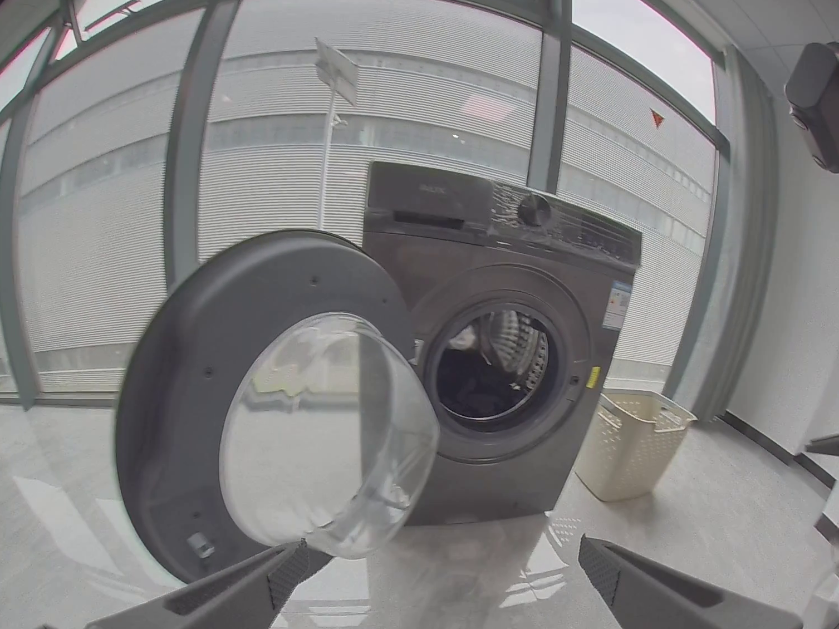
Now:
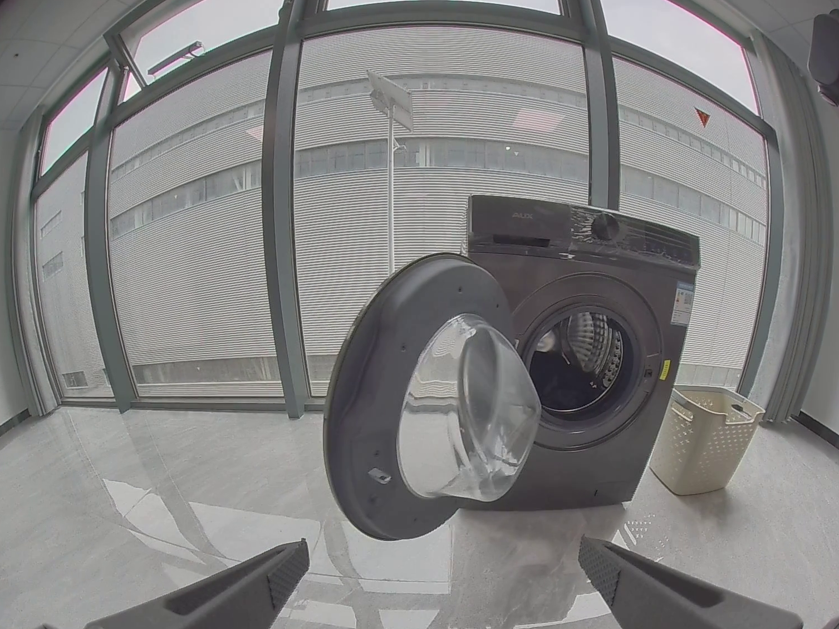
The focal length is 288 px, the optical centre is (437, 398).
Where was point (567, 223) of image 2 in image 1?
[487, 202]
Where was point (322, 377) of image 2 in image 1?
hidden
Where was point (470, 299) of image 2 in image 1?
[335, 294]
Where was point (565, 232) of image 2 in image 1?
[484, 213]
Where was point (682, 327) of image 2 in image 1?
[615, 331]
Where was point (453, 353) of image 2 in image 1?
[305, 371]
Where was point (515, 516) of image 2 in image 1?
[428, 531]
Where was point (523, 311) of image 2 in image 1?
[429, 305]
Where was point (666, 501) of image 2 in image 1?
[592, 508]
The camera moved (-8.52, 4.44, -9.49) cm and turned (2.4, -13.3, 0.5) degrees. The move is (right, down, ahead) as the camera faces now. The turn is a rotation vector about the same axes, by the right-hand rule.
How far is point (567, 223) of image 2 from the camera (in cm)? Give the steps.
In image 1: (487, 202)
Lens distortion: too large to triangulate
Depth ≈ 51.0 cm
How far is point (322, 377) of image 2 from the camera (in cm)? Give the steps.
In image 1: hidden, so can't triangulate
Depth ≈ 147.5 cm
